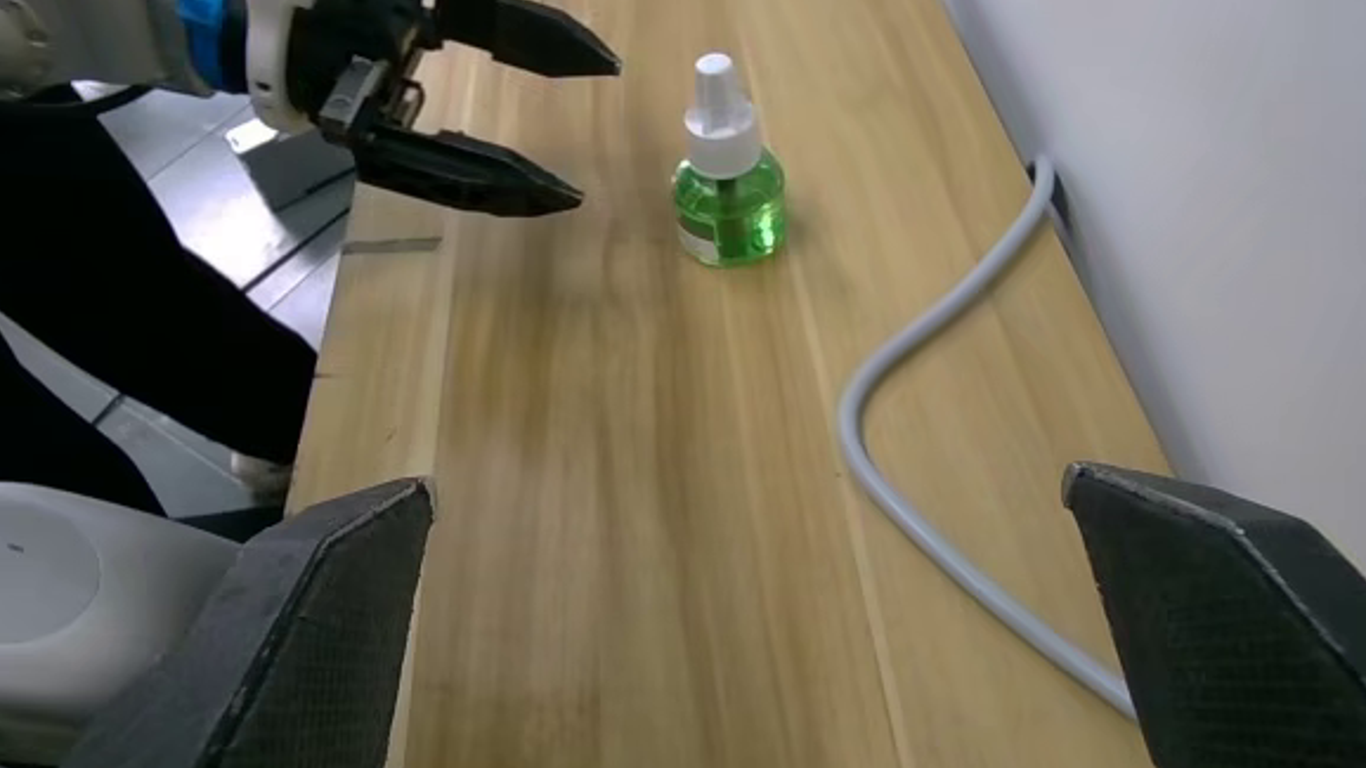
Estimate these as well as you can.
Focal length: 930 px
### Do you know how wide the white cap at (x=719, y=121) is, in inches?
It measures about 1.0 in.

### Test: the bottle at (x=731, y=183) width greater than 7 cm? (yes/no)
No.

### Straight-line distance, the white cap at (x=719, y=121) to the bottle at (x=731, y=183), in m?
I'd say 0.023 m.

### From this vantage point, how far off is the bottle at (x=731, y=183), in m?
0.335 m or so.

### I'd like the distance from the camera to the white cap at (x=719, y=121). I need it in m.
It's 0.321 m away.

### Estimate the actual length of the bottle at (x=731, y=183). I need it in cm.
Roughly 7.6 cm at its longest.

